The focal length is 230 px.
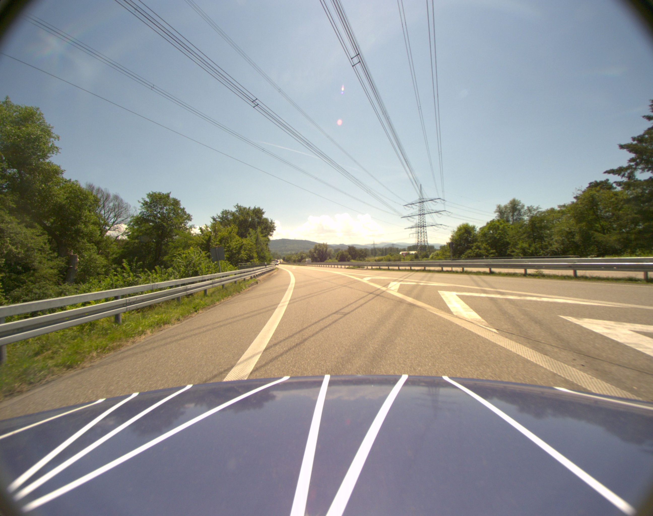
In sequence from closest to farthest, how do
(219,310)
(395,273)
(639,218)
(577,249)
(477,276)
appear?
(219,310) < (477,276) < (395,273) < (639,218) < (577,249)

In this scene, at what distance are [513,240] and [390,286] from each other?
4697 centimetres

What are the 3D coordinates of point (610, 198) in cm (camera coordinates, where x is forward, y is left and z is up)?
(3341, -4116, 905)

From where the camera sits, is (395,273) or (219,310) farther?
(395,273)

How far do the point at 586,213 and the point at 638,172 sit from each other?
29.6 feet

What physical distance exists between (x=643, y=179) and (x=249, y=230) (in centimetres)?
5839

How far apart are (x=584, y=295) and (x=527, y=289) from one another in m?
1.64

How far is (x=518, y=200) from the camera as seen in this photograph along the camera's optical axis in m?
60.8

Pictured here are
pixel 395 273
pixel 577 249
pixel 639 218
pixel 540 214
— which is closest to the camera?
pixel 395 273

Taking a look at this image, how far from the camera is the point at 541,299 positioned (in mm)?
6899

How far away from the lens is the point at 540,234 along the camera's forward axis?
41.3 m

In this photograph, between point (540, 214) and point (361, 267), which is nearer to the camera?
point (361, 267)

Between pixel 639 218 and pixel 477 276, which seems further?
pixel 639 218

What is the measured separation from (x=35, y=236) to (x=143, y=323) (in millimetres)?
37206

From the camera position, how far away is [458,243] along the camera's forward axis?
54.3m

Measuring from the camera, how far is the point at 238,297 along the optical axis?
36.2ft

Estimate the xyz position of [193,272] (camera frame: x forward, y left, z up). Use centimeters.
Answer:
(1395, 818, -72)

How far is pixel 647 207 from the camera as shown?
23950 millimetres

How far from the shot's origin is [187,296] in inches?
307

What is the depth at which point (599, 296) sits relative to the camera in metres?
6.96

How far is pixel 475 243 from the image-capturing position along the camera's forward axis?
5128 centimetres

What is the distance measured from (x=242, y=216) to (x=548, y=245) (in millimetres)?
58214

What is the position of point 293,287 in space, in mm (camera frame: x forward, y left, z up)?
(13803, 2044, -1615)
